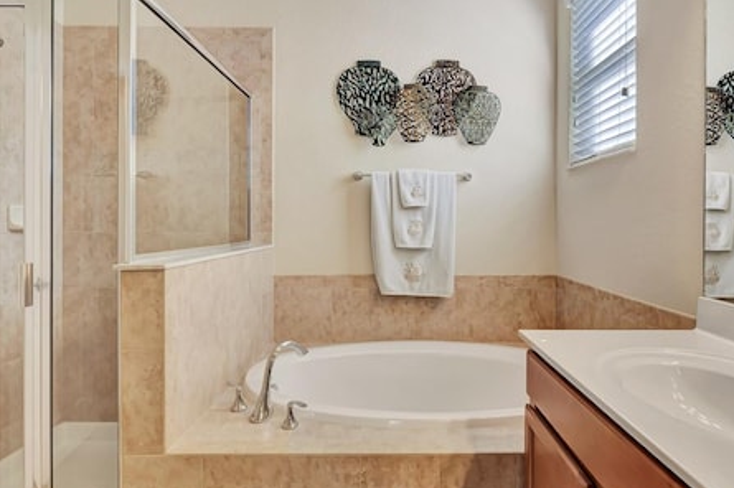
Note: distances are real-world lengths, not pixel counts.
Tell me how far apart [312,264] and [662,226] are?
5.30 ft

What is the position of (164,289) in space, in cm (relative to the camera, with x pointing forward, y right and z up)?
(133, -56, -13)

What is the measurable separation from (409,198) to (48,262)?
4.86 ft

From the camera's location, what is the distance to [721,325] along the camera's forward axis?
3.60 feet

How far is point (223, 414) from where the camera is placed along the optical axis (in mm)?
1587

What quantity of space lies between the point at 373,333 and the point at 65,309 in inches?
54.5

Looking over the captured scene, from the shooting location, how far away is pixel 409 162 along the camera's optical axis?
235 cm

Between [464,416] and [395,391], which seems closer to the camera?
[464,416]

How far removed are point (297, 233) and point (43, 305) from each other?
3.91ft

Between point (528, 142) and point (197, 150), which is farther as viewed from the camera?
point (528, 142)

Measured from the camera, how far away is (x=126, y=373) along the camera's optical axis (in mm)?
1336

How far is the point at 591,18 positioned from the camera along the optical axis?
6.26 feet

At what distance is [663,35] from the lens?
1356 millimetres

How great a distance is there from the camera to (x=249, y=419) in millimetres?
1527

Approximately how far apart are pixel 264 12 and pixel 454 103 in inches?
43.3

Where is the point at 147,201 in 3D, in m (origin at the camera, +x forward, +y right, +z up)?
(1.45, -0.67, 0.13)

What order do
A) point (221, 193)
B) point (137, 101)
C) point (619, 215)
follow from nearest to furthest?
point (137, 101)
point (619, 215)
point (221, 193)

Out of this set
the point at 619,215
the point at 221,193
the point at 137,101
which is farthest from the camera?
the point at 221,193

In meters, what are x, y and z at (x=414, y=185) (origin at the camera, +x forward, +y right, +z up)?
(2.30, 0.25, 0.30)

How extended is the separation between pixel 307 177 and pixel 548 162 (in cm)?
127

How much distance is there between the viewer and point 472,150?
235cm

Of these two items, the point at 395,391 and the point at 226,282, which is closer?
the point at 226,282

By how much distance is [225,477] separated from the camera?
4.35 feet
